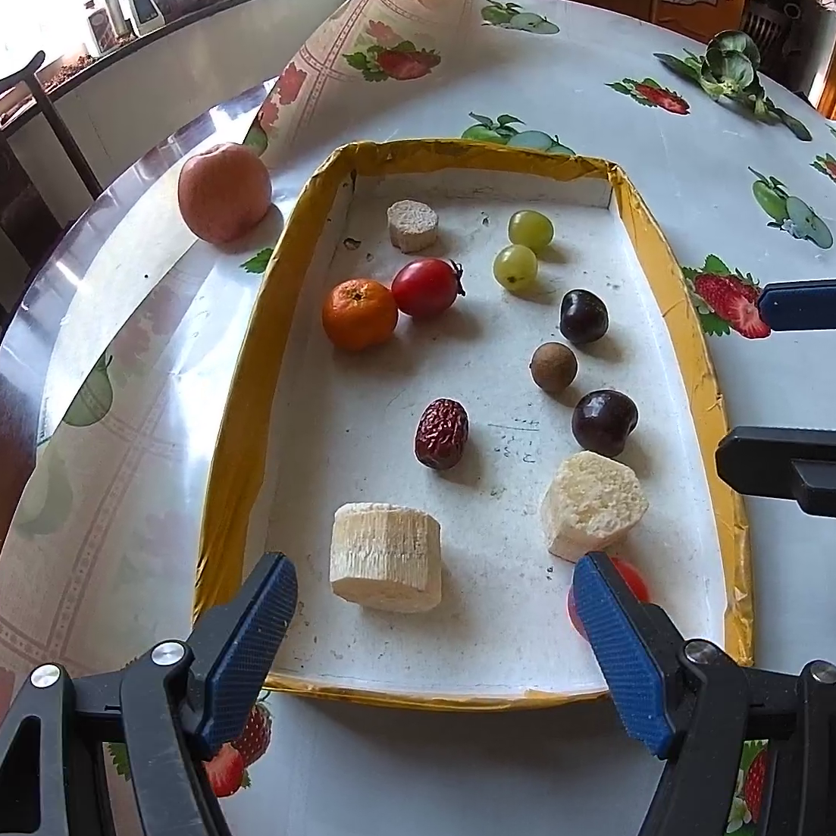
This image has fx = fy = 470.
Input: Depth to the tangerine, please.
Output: 8 inches
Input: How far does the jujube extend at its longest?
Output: 1 inch
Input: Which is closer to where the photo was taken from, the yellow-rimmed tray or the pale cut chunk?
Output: the pale cut chunk
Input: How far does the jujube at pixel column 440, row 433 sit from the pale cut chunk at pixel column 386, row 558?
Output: 2 inches
